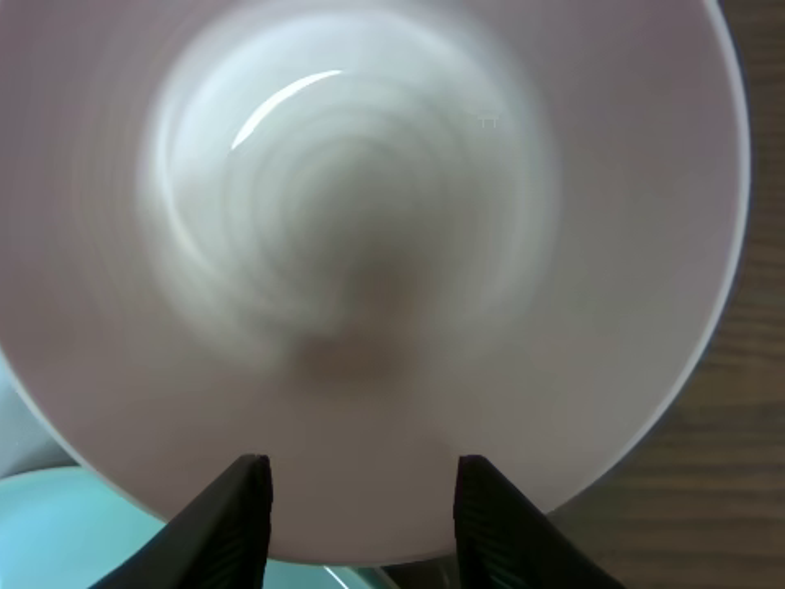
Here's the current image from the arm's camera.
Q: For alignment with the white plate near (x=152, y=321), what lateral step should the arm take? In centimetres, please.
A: left by 5.1
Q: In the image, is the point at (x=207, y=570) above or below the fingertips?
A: below
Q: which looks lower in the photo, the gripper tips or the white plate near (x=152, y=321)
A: the gripper tips
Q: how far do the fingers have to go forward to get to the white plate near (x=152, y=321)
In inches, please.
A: 1.9
